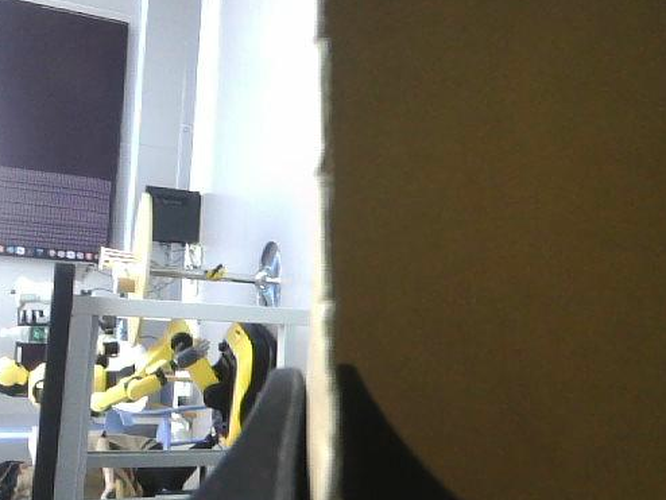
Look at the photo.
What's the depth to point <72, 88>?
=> Roughly 448.9 cm.
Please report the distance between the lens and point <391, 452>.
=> I'd say 8.7 cm.
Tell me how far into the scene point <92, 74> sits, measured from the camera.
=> It's about 453.2 cm away.
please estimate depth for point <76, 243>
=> Roughly 445.4 cm from the viewpoint.
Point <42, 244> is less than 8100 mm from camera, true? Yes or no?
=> Yes.
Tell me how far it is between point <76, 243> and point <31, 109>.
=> The distance is about 94.0 cm.
